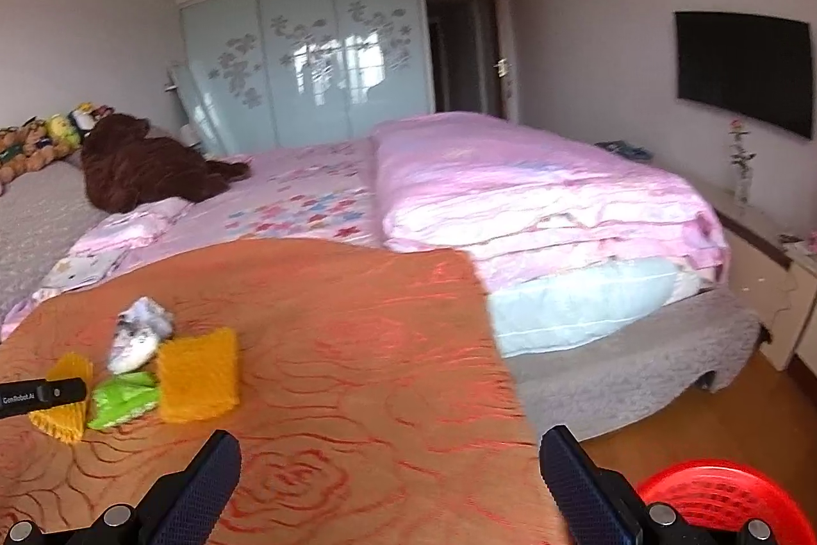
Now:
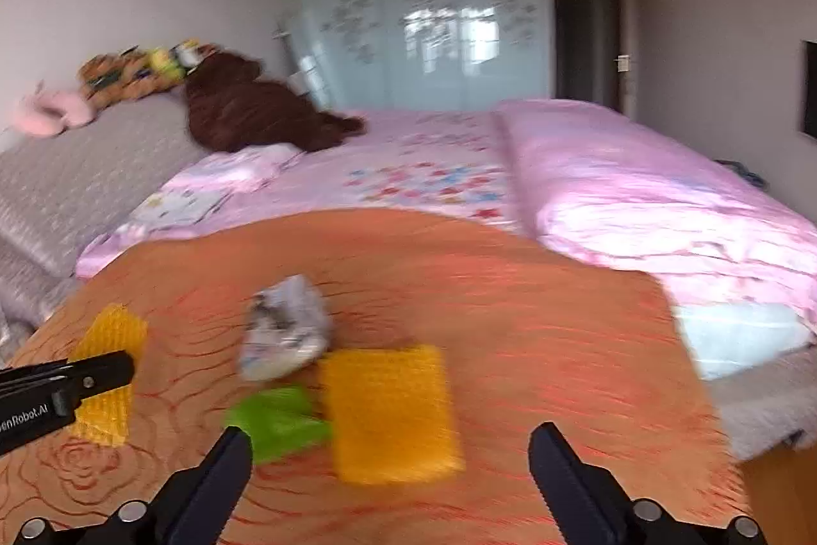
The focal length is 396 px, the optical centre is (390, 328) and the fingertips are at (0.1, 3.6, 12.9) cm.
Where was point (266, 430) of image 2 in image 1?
[118, 398]
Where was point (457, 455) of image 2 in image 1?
[235, 395]
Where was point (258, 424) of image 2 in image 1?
[113, 394]
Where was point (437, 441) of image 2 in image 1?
[224, 388]
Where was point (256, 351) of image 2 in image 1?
[117, 351]
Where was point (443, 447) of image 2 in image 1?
[227, 391]
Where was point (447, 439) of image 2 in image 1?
[230, 385]
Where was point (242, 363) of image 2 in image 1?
[109, 361]
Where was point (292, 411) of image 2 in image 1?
[137, 384]
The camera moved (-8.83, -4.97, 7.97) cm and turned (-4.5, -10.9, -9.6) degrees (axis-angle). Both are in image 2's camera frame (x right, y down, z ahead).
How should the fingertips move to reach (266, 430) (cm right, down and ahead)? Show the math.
In image 1: (118, 398)
Lens distortion: large, but it mostly cancels out here
With the camera's turn undone = (118, 398) rotated by (4.5, 10.9, 9.6) degrees = (214, 326)
Shift in y = 326 - 430 = -104 px
Pixels from centre = 326 - 328 = -2 px
Depth = (focal length * move down - pixels from centre * move ahead) / shift = (396 * (-4.97) - (-2) * 7.97) / (-104) = (-1968.12 - (-15.94)) / (-104) = -1952.18 / (-104) = 18.8 cm
Right of the camera ≈ -6.3 cm
Down from the camera ≈ 5.1 cm
From the fingertips = (right, down, depth) - fingertips = (-6.3, 5.1, 18.8) - (0.1, 3.6, 12.9) = (-6.4, 1.5, 5.9) cm
Would the fingertips close on that exact spot? no
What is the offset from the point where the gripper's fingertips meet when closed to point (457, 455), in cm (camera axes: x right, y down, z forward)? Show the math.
In image 1: (235, 395)
Lens distortion: too large to triangulate
Depth by eye ≈ 17.5 cm
Right of the camera ≈ 3.1 cm
Down from the camera ≈ 5.9 cm
From the fingertips = (right, down, depth) - fingertips = (3.1, 5.9, 17.5) - (0.1, 3.6, 12.9) = (3.0, 2.3, 4.6) cm
Would the fingertips close on that exact spot? no
